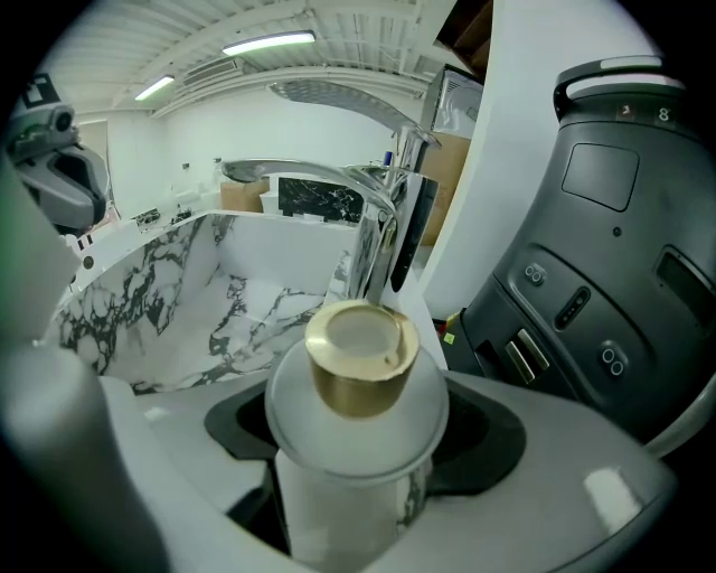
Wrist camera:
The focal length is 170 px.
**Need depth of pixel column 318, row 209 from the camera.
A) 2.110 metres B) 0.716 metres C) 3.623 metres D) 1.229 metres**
B

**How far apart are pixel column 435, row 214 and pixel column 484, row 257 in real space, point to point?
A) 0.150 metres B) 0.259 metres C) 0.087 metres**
B

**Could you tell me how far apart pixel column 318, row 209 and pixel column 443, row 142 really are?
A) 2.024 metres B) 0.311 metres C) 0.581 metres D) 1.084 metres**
C

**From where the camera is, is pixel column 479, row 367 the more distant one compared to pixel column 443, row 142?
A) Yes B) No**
B

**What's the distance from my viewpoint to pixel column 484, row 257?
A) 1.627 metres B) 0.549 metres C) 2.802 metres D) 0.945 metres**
B

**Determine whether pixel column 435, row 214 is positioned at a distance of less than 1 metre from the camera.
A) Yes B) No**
A

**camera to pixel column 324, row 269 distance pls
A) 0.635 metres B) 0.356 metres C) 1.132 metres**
B

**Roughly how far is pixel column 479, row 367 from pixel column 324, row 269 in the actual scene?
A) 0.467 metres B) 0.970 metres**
A

